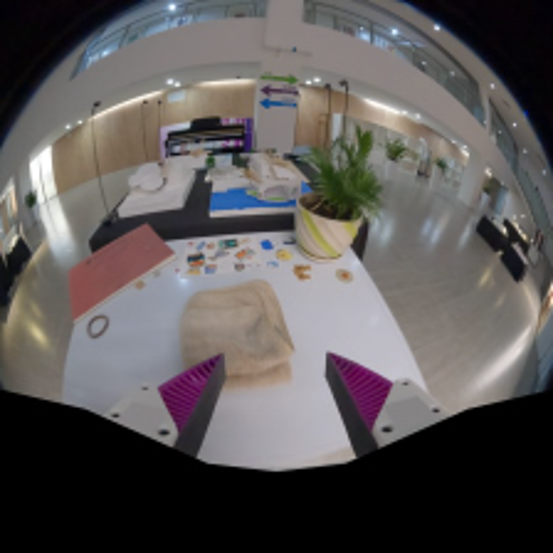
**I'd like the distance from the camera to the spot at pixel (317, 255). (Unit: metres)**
0.563 meters

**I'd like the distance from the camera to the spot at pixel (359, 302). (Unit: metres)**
0.501 meters

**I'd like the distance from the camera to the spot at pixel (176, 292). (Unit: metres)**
0.479 meters

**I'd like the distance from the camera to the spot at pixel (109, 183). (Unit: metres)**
3.281 meters

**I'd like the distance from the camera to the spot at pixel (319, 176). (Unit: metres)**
0.460 meters

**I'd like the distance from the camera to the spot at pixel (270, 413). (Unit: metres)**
0.308 meters

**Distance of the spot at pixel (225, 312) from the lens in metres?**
0.427 meters

